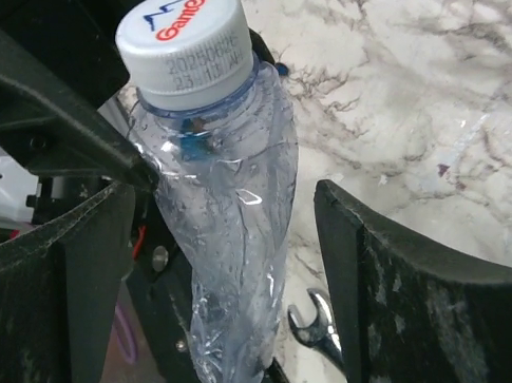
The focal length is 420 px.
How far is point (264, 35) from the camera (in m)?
0.48
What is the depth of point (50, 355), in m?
0.08
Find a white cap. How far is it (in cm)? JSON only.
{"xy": [185, 43], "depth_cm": 8.7}
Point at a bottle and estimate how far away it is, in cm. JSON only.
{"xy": [212, 119], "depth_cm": 10.0}
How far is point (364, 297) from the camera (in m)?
0.09
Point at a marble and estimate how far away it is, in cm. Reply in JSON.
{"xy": [412, 0], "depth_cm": 35.0}
